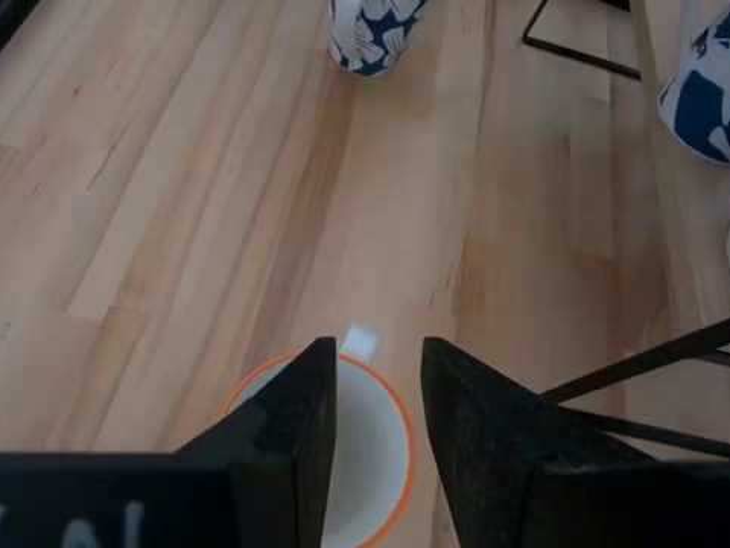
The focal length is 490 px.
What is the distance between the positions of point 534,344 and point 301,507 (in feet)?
1.125

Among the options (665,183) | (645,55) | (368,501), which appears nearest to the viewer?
(368,501)

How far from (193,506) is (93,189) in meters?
0.365

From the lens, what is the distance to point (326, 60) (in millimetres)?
450

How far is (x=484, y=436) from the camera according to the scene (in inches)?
2.85

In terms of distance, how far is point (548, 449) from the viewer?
0.202 feet

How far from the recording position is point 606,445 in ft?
0.206

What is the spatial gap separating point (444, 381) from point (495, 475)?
22 mm

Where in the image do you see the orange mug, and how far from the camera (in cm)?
(362,455), 21.6 cm

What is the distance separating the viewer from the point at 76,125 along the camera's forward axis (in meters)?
0.359

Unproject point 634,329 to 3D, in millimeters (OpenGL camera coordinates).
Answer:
(218, -45, -405)

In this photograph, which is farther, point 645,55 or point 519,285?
point 519,285

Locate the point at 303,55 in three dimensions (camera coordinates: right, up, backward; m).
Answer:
(-0.056, 0.198, -0.446)

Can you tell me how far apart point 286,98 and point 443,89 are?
15.2 centimetres

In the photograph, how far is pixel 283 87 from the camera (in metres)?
0.424

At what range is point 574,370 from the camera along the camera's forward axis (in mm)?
376

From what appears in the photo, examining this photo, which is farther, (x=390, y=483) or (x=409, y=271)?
(x=409, y=271)

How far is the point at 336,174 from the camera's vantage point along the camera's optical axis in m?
0.398
